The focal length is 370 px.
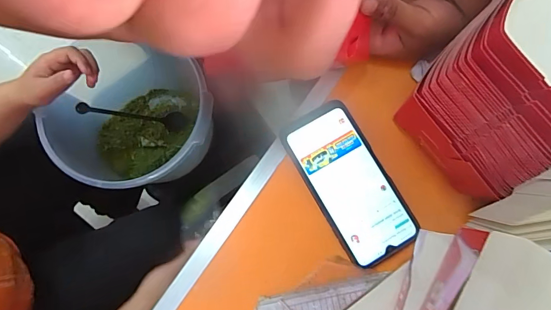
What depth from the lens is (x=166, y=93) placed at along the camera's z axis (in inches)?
30.67

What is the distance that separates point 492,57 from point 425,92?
60 millimetres

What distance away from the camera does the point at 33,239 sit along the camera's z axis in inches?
29.11

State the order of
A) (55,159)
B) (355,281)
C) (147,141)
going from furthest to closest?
(147,141)
(55,159)
(355,281)

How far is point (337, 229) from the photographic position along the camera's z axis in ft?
1.203

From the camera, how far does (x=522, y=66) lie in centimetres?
29.9

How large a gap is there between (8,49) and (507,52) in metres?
0.559

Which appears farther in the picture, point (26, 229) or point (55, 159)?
point (26, 229)

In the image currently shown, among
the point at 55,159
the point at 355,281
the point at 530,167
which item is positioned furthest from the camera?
the point at 55,159

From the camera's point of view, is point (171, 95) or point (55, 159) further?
point (171, 95)

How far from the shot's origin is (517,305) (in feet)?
0.562

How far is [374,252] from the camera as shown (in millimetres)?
364

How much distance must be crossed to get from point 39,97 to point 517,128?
1.778 ft

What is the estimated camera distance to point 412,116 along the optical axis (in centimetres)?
35.3

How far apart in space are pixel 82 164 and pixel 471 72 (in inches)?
21.31

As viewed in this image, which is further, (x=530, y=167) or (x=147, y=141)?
(x=147, y=141)

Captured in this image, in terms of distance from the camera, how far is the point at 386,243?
0.366 metres

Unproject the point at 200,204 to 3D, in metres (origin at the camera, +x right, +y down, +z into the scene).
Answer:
(-0.107, 0.070, 0.532)

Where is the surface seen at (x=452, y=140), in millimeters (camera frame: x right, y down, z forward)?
(160, -14, 326)

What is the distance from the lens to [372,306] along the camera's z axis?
11.60 inches

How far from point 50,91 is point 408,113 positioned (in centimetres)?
44.1

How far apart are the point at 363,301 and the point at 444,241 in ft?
0.294

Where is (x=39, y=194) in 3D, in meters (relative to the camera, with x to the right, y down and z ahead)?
(-0.486, 0.080, 0.775)
